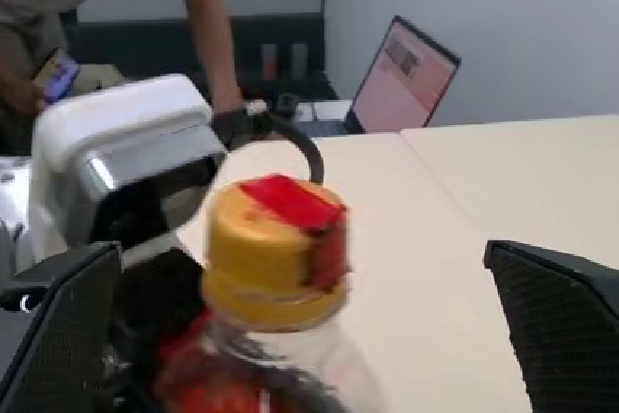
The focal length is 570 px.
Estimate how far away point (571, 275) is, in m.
0.08
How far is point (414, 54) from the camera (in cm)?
125.2
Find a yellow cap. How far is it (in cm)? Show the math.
Position in the image: (273, 275)
Edge pixels: (274, 178), (274, 330)
Size in the image = 330 − 178 = 152 px
Actual size ≈ 3.3 cm
Depth = focal length × actual size ÷ size in the image = 570 × 3.3 ÷ 152 = 12.4 cm
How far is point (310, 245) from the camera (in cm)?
11.2
